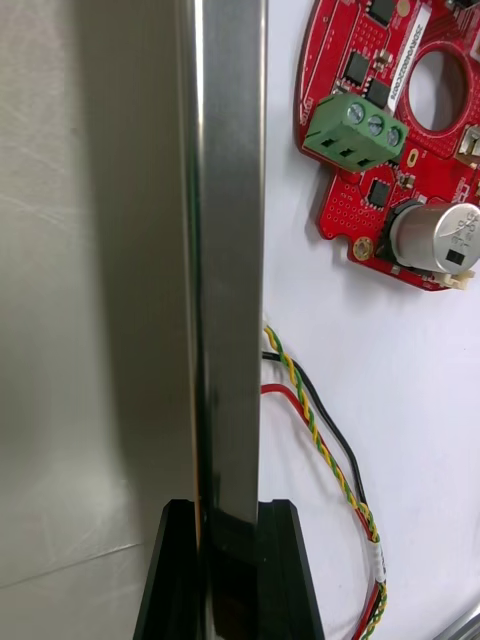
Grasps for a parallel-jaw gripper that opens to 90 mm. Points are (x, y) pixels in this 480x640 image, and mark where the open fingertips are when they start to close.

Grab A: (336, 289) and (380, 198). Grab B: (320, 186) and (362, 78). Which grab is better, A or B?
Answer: B

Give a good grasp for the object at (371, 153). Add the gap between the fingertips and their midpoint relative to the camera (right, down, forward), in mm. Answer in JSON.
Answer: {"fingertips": [[319, 200], [373, 75]], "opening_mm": 34, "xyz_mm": [30, -47, 102]}

